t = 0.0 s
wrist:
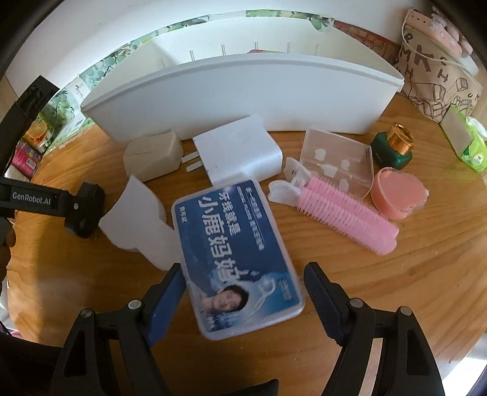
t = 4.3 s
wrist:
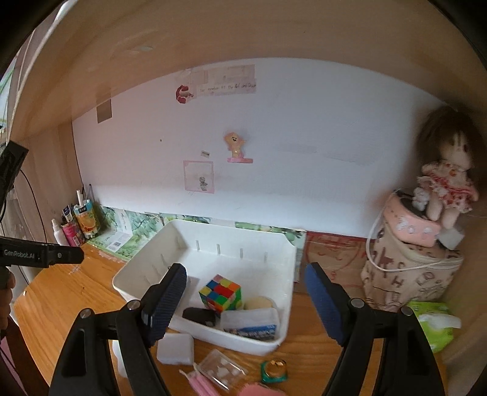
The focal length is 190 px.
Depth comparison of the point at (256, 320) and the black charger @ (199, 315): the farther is the black charger @ (199, 315).
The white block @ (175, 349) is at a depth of 23 centimeters.
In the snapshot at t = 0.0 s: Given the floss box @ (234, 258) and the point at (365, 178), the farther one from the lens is the point at (365, 178).
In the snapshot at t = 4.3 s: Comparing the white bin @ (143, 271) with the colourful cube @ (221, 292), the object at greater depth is the white bin.
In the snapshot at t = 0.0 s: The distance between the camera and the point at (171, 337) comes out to 11 centimeters.
